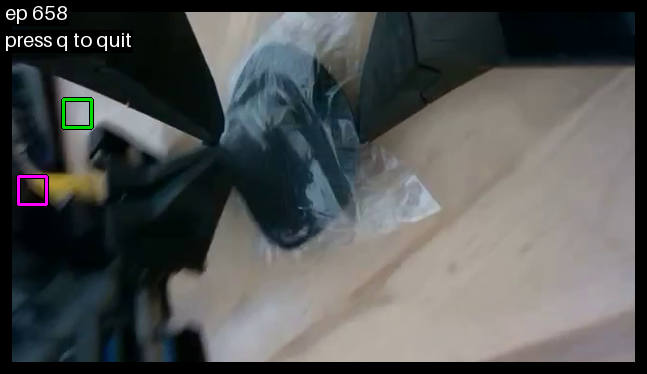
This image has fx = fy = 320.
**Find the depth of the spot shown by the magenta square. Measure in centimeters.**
16.3

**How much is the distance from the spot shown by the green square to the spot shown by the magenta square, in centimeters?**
26.2

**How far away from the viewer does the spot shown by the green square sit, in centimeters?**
36.9

